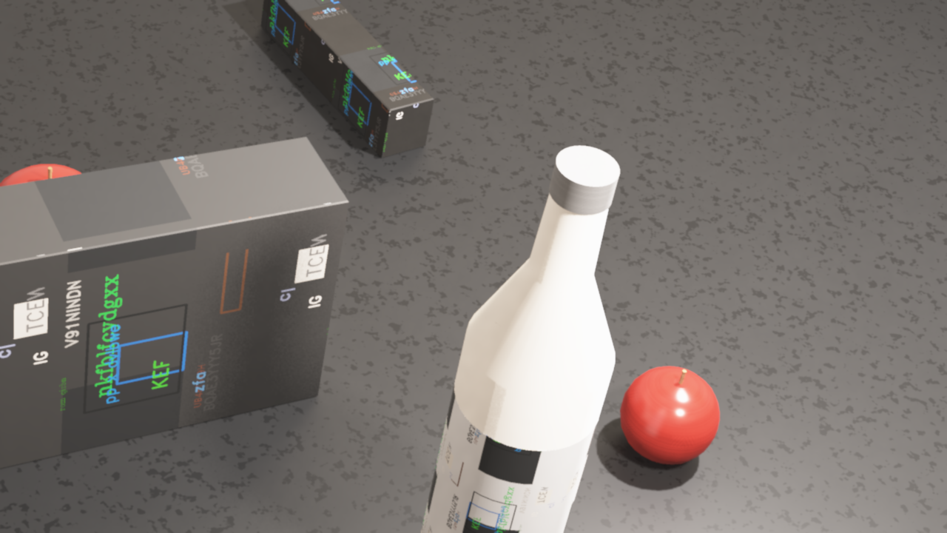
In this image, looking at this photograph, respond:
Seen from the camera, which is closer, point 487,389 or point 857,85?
point 487,389

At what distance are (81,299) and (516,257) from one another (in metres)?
0.367

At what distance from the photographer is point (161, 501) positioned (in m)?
1.066

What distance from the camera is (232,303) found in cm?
106.2

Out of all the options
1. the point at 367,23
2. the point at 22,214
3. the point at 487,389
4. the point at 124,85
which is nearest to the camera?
the point at 487,389

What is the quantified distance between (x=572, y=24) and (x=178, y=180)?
0.555 metres

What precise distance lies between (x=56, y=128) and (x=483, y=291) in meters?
0.322

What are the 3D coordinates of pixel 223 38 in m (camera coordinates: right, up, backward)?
(-0.189, 0.173, -1.420)

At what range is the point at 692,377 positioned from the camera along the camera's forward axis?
1.139 metres

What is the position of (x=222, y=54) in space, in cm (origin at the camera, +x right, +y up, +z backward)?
(-18.8, 15.9, -140.4)

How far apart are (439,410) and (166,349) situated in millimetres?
185

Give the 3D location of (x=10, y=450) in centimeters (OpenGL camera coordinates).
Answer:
(-26.1, -10.4, -105.8)

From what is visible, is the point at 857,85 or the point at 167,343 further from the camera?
the point at 857,85

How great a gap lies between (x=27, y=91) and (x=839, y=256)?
0.590m

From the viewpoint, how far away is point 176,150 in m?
1.308

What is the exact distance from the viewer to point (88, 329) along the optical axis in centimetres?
102.3

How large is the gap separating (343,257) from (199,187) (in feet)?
0.746

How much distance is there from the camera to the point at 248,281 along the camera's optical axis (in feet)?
3.464

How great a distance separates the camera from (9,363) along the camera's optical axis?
1.013 meters

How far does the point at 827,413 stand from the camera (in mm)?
1216

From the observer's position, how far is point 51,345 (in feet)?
3.342

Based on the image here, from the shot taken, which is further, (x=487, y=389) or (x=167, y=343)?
(x=167, y=343)

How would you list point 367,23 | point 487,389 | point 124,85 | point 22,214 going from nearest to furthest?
point 487,389, point 22,214, point 124,85, point 367,23
